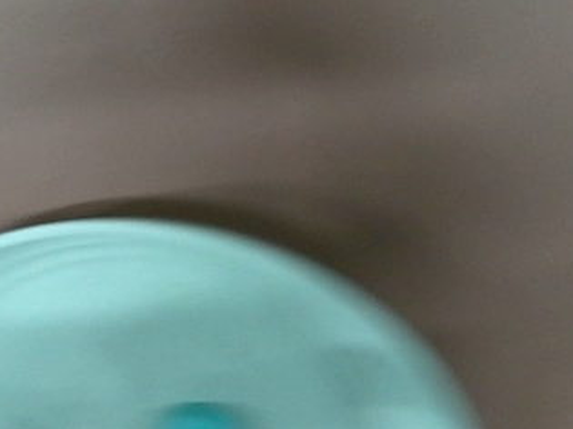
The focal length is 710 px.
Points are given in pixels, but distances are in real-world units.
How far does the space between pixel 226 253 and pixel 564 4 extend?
10.1 cm

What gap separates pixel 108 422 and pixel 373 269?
0.095 metres

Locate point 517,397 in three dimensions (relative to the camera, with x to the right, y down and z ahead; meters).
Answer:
(0.070, 0.056, 0.217)

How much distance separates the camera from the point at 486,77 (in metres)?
0.183

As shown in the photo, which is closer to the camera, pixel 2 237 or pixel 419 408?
pixel 2 237

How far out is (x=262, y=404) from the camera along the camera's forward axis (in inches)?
8.29

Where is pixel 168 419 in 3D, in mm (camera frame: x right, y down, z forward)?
(-36, 63, 211)

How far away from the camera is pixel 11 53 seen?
179mm

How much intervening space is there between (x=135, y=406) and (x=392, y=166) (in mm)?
105

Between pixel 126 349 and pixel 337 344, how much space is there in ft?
0.203

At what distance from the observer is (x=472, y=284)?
0.203m

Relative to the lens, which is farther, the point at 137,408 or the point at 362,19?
the point at 137,408

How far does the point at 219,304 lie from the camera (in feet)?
0.644

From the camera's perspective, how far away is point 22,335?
0.660ft

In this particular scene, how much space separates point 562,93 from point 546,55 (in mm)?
11

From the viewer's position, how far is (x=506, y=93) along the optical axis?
0.184m

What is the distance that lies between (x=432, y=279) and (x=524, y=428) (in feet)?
0.202

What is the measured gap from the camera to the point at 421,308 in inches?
8.10

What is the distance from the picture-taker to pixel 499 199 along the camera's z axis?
19.4 centimetres

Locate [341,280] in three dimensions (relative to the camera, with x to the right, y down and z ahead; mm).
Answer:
(15, 19, 202)
